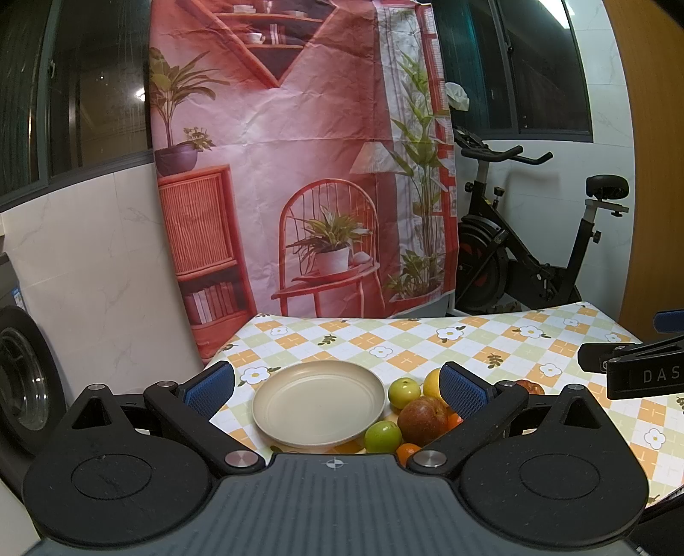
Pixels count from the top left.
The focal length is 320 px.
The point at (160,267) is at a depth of 106.5 centimetres.
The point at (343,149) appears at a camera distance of 104.3 centimetres.
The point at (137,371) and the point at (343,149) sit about 117.0 centimetres from each other.
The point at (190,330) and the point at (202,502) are 126.1 centimetres apart.
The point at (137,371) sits 109.1 centimetres from the camera.
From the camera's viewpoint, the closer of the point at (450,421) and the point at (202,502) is the point at (202,502).
